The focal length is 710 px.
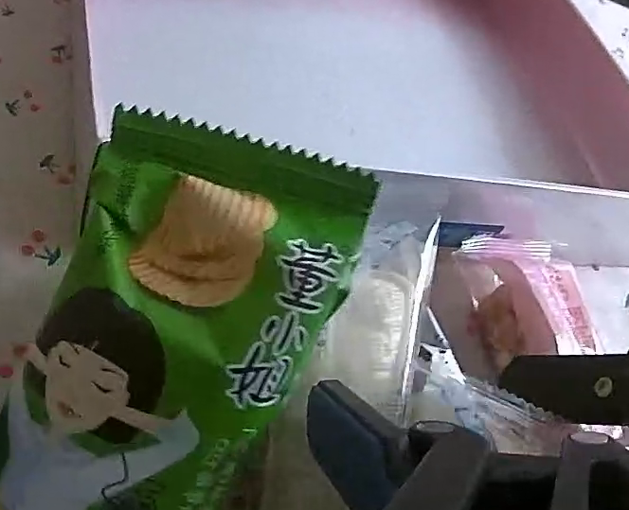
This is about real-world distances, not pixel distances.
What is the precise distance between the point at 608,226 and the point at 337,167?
16.4cm

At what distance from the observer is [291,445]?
165mm

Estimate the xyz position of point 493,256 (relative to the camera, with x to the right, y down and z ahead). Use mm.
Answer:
(60, 1, 232)

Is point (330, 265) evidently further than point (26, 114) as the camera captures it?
No

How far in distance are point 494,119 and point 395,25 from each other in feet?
0.223

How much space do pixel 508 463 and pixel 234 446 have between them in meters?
0.052

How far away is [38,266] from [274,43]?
150 mm

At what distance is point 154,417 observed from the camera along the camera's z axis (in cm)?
12.3

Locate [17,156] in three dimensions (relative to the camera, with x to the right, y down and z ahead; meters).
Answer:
(-0.095, -0.032, 0.213)

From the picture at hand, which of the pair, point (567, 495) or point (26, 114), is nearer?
point (567, 495)

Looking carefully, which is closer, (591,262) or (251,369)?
(251,369)

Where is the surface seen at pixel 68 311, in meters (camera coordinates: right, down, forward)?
(-0.046, 0.011, 0.127)

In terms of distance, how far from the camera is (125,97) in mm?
240

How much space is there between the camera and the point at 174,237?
13.3 centimetres

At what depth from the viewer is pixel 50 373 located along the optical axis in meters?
0.126

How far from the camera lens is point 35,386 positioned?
0.127 metres

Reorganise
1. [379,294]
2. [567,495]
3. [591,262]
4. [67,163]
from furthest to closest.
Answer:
[591,262]
[67,163]
[379,294]
[567,495]

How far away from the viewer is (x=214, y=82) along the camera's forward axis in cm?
26.3

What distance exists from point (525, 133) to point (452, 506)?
27.2 centimetres

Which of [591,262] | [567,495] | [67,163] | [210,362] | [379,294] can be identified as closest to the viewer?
[567,495]

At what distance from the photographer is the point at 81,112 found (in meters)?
0.200

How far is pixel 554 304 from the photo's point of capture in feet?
0.726

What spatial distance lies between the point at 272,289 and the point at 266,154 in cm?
2.8
